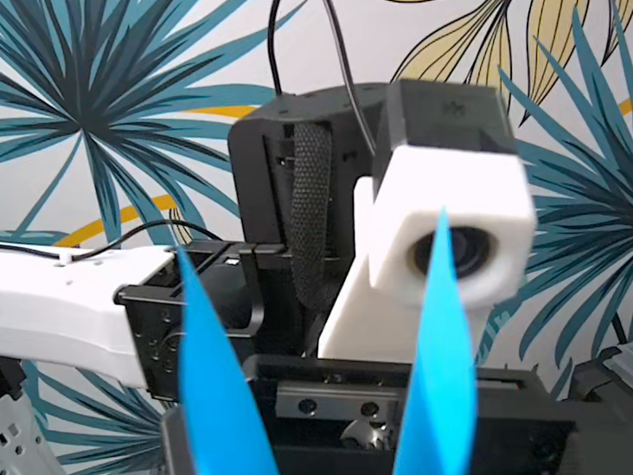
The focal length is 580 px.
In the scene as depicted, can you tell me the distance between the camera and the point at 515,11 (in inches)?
25.20

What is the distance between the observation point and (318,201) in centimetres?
22.7

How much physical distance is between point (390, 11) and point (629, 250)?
1.386ft

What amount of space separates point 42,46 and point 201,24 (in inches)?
6.25

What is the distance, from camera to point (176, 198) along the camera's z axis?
0.690m

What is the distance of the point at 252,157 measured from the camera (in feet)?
0.799

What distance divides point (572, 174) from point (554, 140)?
5.0 centimetres

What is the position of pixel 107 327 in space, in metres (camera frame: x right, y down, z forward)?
(-0.103, 0.044, 0.292)

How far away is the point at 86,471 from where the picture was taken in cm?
82.9

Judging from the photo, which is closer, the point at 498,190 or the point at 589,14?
the point at 498,190

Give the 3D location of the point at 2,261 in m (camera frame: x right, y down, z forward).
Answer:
(-0.177, 0.016, 0.342)

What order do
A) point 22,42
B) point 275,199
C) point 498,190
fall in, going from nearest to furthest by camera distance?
1. point 498,190
2. point 275,199
3. point 22,42

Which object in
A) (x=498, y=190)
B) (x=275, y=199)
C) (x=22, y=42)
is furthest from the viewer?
(x=22, y=42)

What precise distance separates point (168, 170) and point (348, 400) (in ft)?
1.777

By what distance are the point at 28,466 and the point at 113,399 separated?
1.233 feet

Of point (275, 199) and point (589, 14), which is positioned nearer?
point (275, 199)

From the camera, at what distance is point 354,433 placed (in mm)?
184

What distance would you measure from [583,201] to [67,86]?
60.1 cm

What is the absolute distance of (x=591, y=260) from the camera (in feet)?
2.468

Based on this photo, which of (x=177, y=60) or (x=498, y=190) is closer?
(x=498, y=190)

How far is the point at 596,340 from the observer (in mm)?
800

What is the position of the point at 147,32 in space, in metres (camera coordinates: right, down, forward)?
(-0.167, -0.185, 0.631)

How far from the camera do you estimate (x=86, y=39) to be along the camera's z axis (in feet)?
2.068
